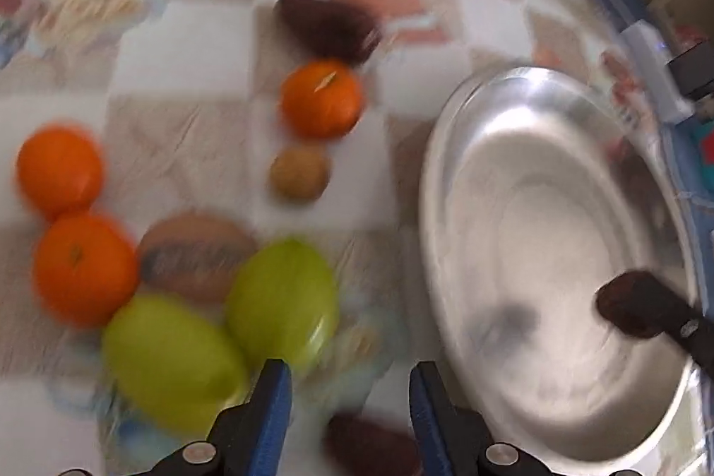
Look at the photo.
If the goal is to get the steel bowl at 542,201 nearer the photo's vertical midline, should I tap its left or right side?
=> right
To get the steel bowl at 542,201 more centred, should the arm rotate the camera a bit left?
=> no
